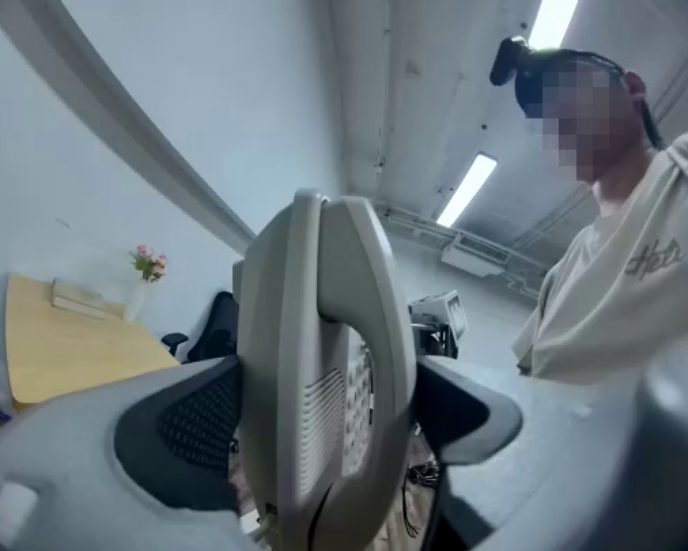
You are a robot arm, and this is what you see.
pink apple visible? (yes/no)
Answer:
no
If I'm looking through this camera, how far away is the handset? In feet, please.
Answer:
0.3 ft
